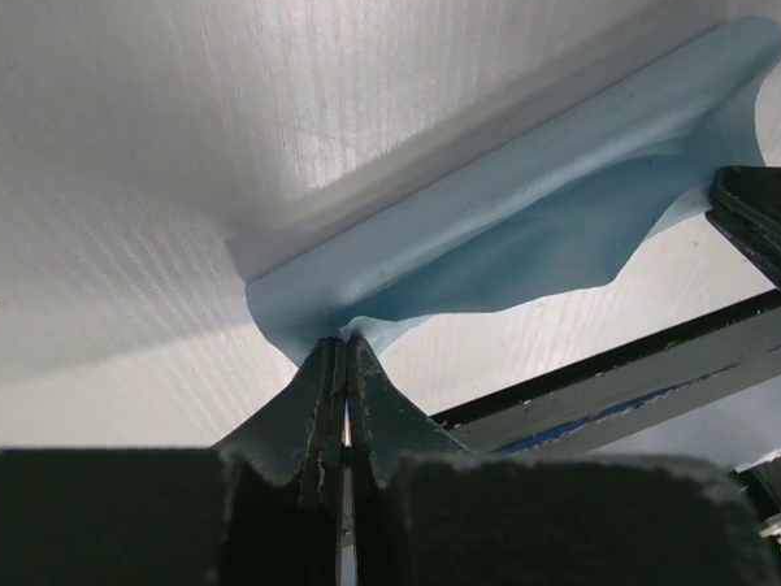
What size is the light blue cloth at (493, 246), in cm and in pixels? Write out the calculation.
Physical span: about 14.0 cm
Edge pixels: (290, 358), (754, 105)
Apparent span = sqrt((754 - 290)^2 + (358 - 105)^2) = 528 px
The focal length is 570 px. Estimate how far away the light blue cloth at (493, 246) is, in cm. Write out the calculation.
Depth = focal length * physical span / apparent span = 570 * 14.0 / 528 = 15.1 cm
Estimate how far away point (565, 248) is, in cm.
15.3
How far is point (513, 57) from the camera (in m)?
0.127
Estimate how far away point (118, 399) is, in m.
0.167
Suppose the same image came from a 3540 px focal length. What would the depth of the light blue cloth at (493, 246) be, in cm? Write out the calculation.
Depth = focal length * physical span / apparent span = 3540 * 14.0 / 528 = 93.9 cm
